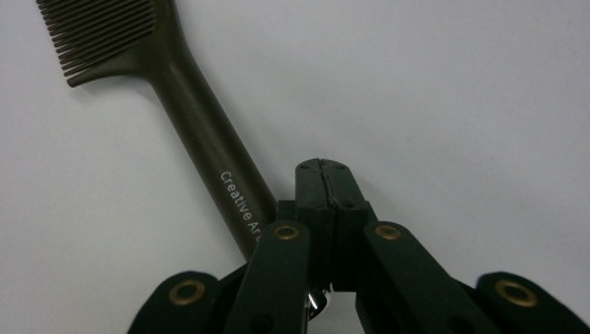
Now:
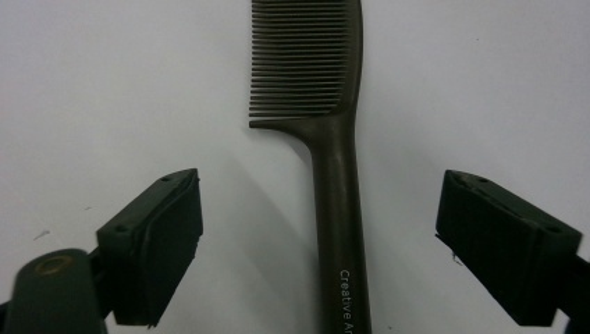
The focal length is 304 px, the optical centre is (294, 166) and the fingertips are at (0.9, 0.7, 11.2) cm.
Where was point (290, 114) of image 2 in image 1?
[108, 52]
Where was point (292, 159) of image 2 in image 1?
[142, 105]
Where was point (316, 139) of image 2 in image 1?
[145, 64]
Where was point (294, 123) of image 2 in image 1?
[115, 59]
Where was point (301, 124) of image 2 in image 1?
[124, 57]
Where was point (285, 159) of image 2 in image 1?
[136, 109]
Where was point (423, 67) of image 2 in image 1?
out of view
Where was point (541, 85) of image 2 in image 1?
out of view
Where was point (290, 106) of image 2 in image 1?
[105, 43]
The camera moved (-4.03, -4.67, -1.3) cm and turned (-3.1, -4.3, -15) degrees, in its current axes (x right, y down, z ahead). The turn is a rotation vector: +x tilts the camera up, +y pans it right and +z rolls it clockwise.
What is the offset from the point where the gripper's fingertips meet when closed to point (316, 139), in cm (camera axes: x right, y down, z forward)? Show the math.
In image 1: (145, 64)
Lens distortion: small
With the camera's turn undone = (145, 64) rotated by (3.1, 4.3, 15) degrees = (202, 17)
Shift in y = 17 - 139 = -122 px
Pixels from centre = 17 - 166 = -149 px
Depth = (focal length × move down - pixels from centre × move ahead) / shift = (304 × (-4.67) - (-149) × (-1.3)) / (-122) = (-1419.68 - 193.7) / (-122) = -1613.38 / (-122) = 13.2 cm
Right of the camera = (x - centre x) × depth / focal length = (316 - 294) × 13.2 / 304 = 1.0 cm
Down from the camera = (y - centre y) × depth / focal length = (139 - 166) × 13.2 / 304 = -1.2 cm
Offset = (right, down, depth) - fingertips = (1.0, -1.2, 13.2) - (0.9, 0.7, 11.2) = (0.1, -1.9, 2.0) cm
Between the fingers? no
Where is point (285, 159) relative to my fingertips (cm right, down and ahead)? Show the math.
In image 1: (136, 109)
Lens distortion: small
With the camera's turn undone = (136, 109) rotated by (3.1, 4.3, 15) degrees = (183, 59)
Shift in x = 183 - 285 = -102 px
Pixels from centre = 183 - 294 = -111 px
Depth = (focal length × move right - pixels from centre × move ahead) / shift = (304 × (-4.03) - (-111) × (-1.3)) / (-102) = (-1225.12 - 144.3) / (-102) = -1369.42 / (-102) = 13.4 cm
Right of the camera = (x - centre x) × depth / focal length = (285 - 294) × 13.4 / 304 = -0.4 cm
Down from the camera = (y - centre y) × depth / focal length = (159 - 166) × 13.4 / 304 = -0.3 cm
Offset = (right, down, depth) - fingertips = (-0.4, -0.3, 13.4) - (0.9, 0.7, 11.2) = (-1.3, -1.0, 2.2) cm
Between the fingers? no
